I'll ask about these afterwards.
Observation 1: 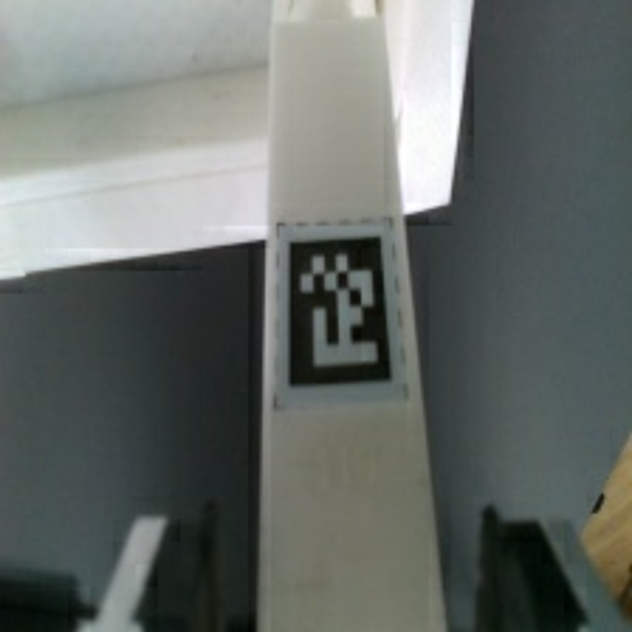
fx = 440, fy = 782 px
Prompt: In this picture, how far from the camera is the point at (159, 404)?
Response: 27.9 cm.

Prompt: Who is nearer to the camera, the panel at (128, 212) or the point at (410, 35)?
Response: The point at (410, 35) is in front.

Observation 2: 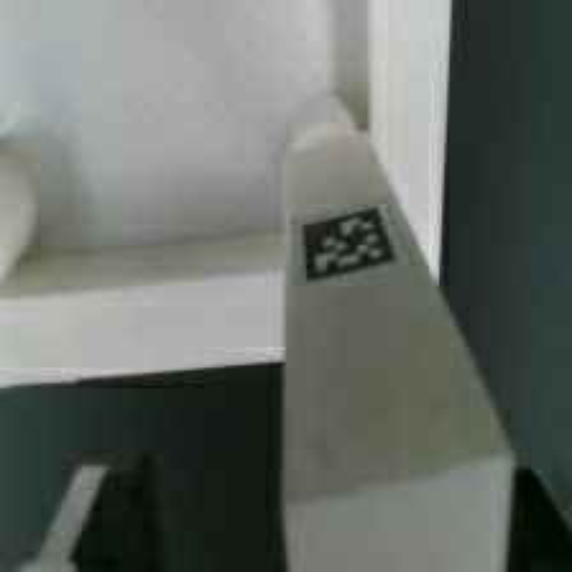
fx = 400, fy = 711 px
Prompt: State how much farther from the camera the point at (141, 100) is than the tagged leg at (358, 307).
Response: Roughly 10.5 cm farther from the camera.

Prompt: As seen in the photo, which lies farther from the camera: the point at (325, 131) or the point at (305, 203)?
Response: The point at (325, 131) is more distant.

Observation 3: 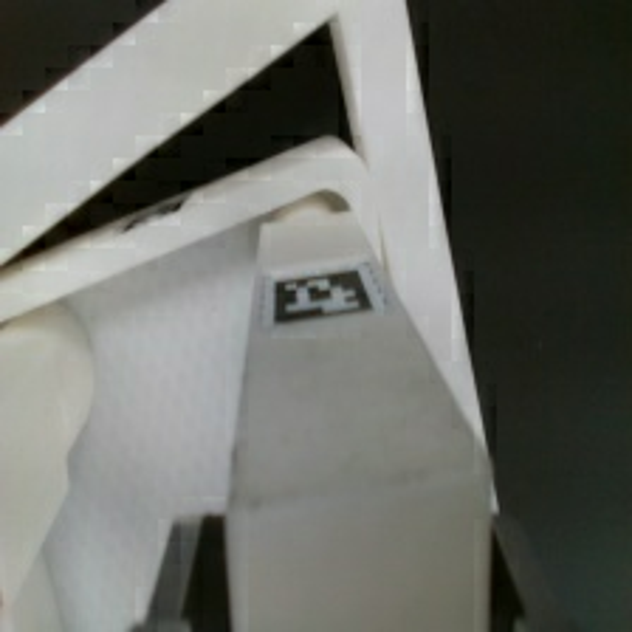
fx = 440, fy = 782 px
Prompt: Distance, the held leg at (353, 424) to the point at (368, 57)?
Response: approx 9.1 cm

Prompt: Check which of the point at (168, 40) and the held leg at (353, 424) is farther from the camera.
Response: the point at (168, 40)

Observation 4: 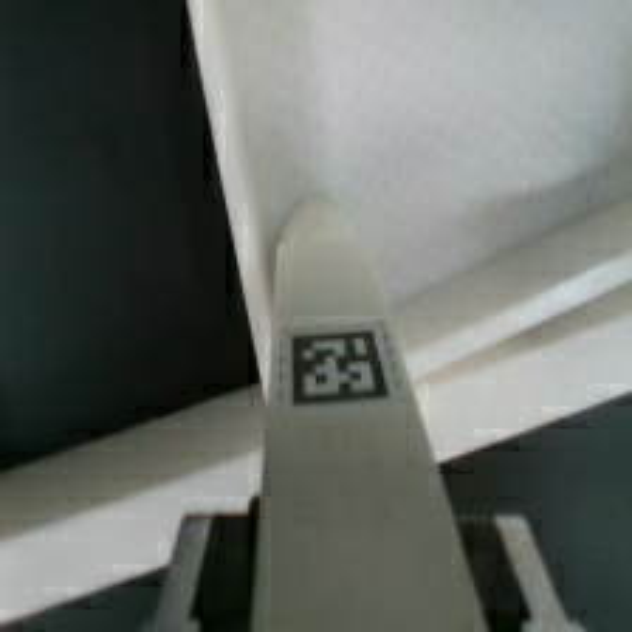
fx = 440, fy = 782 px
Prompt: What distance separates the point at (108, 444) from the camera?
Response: I'd say 18.9 cm.

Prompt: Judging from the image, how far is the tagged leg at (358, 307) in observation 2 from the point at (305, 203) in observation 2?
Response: They're about 4.2 cm apart.

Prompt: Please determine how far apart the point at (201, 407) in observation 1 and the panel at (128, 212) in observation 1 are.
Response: I get 12.1 cm.

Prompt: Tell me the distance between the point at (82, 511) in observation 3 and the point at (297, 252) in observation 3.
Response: Estimated: 12.1 cm.

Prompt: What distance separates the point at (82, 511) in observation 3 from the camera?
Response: Its depth is about 18.5 cm.

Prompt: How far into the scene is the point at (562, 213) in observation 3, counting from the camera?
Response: It's about 18.3 cm away.

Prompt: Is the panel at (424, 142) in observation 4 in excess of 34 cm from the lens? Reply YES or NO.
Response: NO

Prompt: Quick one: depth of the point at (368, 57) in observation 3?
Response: 14.2 cm.

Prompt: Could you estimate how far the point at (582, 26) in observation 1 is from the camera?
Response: Estimated at 17.8 cm.

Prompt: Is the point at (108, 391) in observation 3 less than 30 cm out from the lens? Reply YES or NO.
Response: YES

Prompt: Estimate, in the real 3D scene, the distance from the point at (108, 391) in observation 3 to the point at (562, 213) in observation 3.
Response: roughly 18.8 cm

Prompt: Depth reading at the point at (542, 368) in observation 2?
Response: It's about 21.6 cm away.

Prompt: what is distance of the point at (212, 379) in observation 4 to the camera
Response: Around 19.2 cm.

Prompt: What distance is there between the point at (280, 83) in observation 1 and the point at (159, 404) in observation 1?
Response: Estimated: 19.8 cm.

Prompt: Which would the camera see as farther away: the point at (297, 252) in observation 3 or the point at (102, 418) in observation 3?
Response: The point at (102, 418) in observation 3 is more distant.

